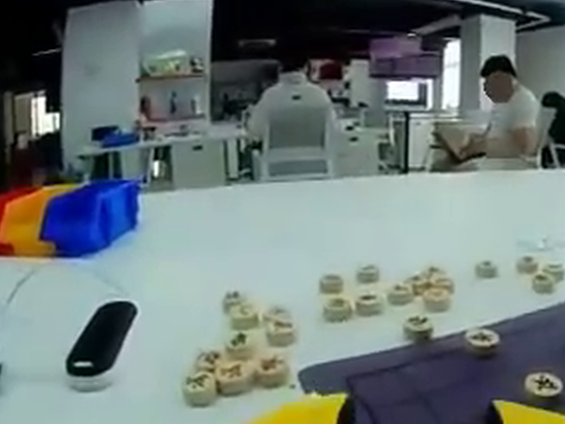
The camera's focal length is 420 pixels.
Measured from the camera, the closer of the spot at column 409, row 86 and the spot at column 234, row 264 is the spot at column 234, row 264.
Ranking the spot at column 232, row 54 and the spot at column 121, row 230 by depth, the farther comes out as the spot at column 232, row 54.
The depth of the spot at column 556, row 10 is 4.73 metres.
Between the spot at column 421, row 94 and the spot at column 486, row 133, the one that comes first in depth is the spot at column 486, row 133.
